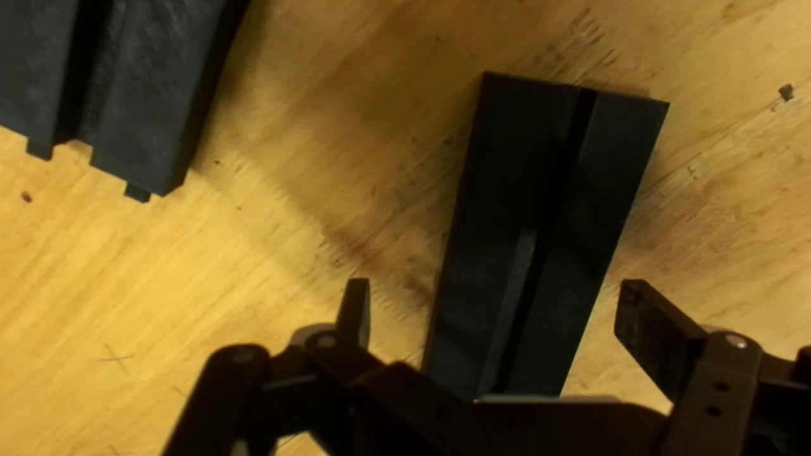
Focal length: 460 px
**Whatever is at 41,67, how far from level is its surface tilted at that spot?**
7 deg

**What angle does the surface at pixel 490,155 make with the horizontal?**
5 deg

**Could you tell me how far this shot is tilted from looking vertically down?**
24 deg

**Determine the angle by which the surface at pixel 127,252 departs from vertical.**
90 deg

